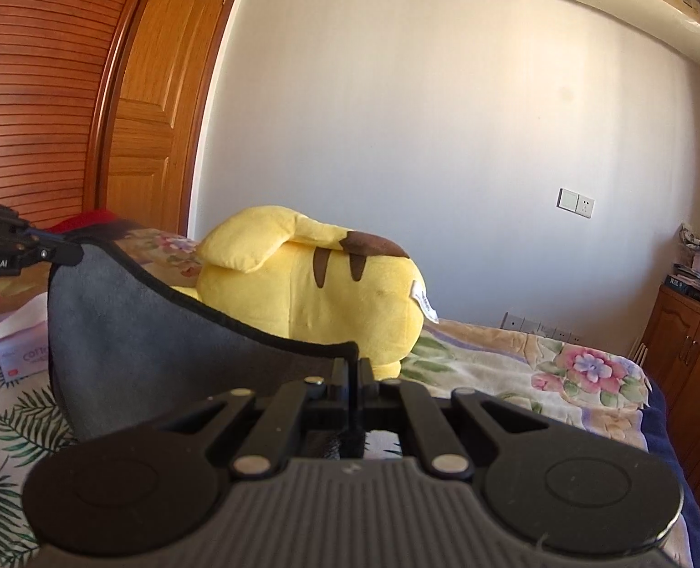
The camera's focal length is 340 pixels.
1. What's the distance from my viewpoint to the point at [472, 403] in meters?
The distance from the camera to the point at [472, 403] is 0.077 m.
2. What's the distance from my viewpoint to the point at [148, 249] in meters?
The distance from the camera to the point at [148, 249] is 0.761 m.
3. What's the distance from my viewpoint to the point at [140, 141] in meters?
The distance from the camera to the point at [140, 141] is 1.284 m.
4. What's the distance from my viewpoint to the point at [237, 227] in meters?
The distance from the camera to the point at [237, 227] is 0.500 m.
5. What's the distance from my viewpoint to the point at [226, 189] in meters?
The distance from the camera to the point at [226, 189] is 1.729 m.
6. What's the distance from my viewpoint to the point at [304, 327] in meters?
The distance from the camera to the point at [304, 327] is 0.502 m.
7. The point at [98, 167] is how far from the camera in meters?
The distance between the lens and the point at [98, 167] is 0.702 m.
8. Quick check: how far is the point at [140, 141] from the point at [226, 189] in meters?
The direct distance between the point at [140, 141] and the point at [226, 189] works out to 0.573 m.
